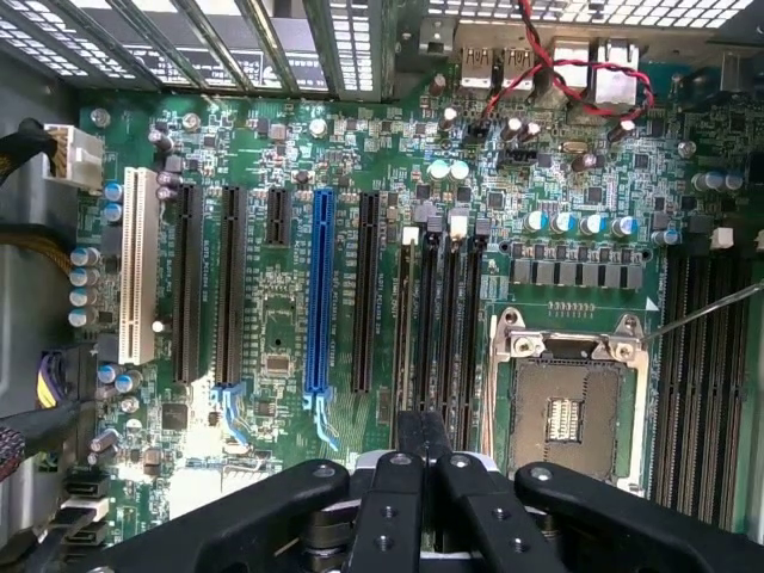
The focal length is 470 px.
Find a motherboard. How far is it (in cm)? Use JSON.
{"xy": [314, 269], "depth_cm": 20.6}
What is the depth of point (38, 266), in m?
0.196
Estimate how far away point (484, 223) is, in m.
0.197
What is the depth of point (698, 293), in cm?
21.0
